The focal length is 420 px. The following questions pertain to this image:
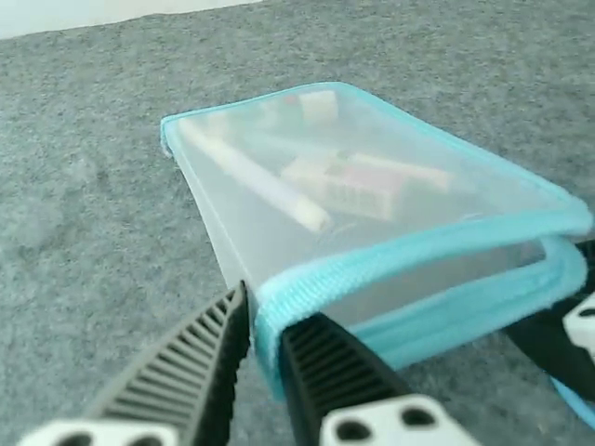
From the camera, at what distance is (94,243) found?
8.58 inches

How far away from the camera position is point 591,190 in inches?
8.30

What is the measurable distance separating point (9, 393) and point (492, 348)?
206 mm

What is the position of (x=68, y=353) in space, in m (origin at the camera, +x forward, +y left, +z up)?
(0.187, 0.101, -0.057)

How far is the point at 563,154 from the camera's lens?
8.95 inches

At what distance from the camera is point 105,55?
1.038ft

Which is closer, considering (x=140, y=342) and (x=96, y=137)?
(x=140, y=342)

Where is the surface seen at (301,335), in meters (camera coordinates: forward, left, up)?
(0.104, -0.001, -0.027)

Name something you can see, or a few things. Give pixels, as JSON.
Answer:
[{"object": "white pen", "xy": [252, 176]}, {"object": "eraser", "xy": [346, 186]}]

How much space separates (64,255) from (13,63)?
0.196m

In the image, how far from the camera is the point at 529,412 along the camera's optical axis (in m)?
0.162

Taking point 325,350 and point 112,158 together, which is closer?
point 325,350

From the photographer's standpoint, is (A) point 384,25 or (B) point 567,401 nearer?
(B) point 567,401

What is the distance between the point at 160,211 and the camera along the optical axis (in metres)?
0.227

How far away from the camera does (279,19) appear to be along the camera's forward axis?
0.330 m

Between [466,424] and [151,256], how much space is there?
0.161 meters

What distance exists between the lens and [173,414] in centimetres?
7.9

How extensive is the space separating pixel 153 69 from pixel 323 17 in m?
0.136
